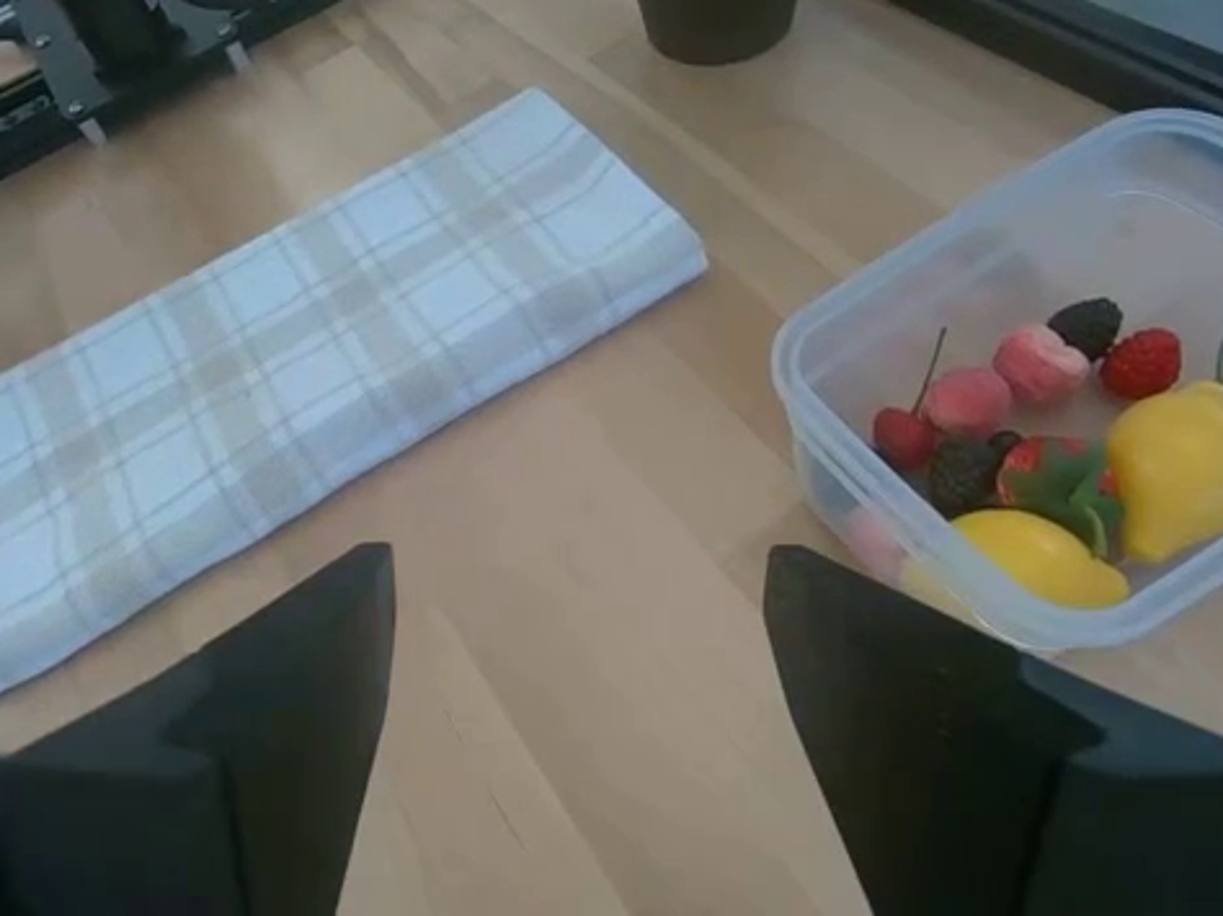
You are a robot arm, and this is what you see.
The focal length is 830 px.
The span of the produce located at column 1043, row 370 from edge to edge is 29 millimeters.
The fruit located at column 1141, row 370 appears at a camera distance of 295 millimeters.
